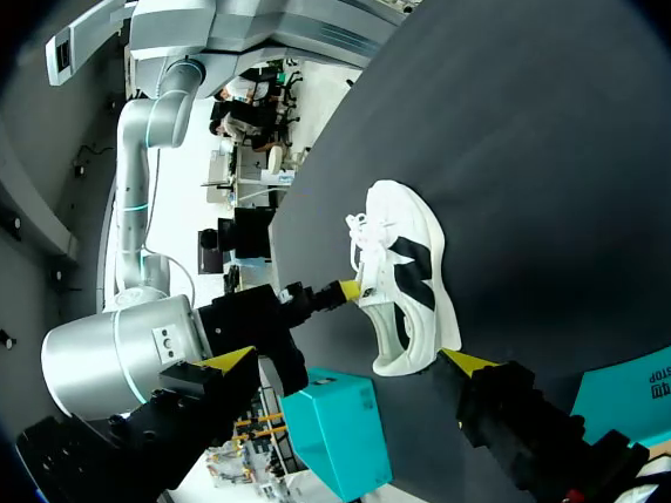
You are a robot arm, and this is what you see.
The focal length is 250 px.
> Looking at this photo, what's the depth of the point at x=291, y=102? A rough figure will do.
331 centimetres
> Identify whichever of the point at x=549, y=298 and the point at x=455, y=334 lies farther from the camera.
the point at x=455, y=334
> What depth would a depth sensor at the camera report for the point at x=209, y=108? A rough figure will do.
360 centimetres
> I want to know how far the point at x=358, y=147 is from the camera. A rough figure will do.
50 centimetres
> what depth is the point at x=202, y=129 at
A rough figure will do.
346 centimetres
